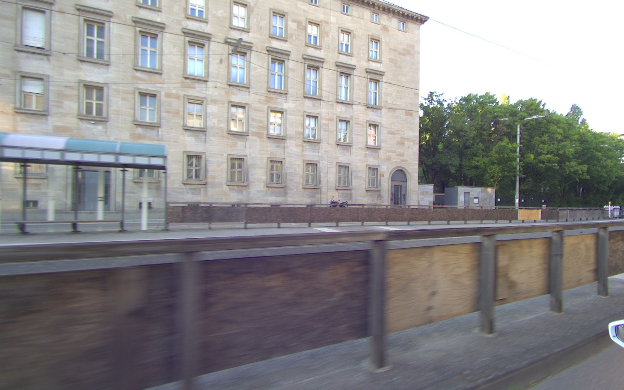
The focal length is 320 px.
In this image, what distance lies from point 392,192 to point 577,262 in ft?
97.2

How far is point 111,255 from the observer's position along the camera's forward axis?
7742 millimetres

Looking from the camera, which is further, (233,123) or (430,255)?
(233,123)

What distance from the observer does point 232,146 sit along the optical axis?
86.8ft

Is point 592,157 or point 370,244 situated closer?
point 370,244

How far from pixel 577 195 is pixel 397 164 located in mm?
38238

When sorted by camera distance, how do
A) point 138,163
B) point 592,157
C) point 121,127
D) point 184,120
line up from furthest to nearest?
point 592,157, point 184,120, point 121,127, point 138,163

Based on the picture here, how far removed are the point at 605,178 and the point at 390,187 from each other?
121 ft

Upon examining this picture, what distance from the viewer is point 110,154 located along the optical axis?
10.0 metres

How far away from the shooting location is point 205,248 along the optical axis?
9.02 m

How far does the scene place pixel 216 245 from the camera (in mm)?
9492

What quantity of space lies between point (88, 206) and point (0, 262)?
18350mm

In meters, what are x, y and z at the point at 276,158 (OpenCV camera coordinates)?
(-3.36, -3.27, 28.14)

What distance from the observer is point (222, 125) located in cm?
2611

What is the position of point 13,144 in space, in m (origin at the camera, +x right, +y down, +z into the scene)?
(-8.54, -1.45, 9.07)

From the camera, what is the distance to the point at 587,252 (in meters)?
4.71

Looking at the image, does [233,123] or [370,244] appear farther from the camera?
[233,123]

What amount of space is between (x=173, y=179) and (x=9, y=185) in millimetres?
9694

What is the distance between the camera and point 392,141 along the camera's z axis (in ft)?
108

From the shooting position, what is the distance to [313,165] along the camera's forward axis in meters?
29.8

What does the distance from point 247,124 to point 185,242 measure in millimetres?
19141

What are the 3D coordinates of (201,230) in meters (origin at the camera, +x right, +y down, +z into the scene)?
(-4.06, 1.16, 11.50)

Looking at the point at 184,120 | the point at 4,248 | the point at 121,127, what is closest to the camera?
the point at 4,248
